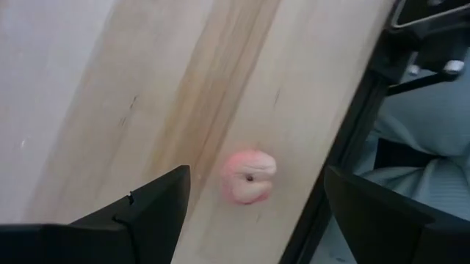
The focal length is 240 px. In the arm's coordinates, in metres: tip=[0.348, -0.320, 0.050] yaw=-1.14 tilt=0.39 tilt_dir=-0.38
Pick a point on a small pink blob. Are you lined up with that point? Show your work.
Small pink blob: at (250, 176)
Spot straight below the gripper: (229, 157)
Offset right in the image ~ 0.013 m
Offset up in the image ~ -0.014 m
Image right, in the arm's axes = (cos(yaw), sin(yaw)) = (cos(-1.14), sin(-1.14)) = (0.418, -0.909)
Image up, in the arm's axes = (-sin(yaw), cos(yaw)) = (0.909, 0.418)
Move = offset right * image right + offset up * image up = 0.013 * (0.418, -0.909) + (-0.014) * (0.909, 0.418) = (-0.007, -0.018) m
New position = tip + move = (0.348, -0.320) + (-0.007, -0.018) = (0.341, -0.338) m
Distance to move = sqrt((-0.007)**2 + (-0.018)**2) = 0.019 m
Lined up (within 0.02 m)? 0.019 < 0.02, so yes
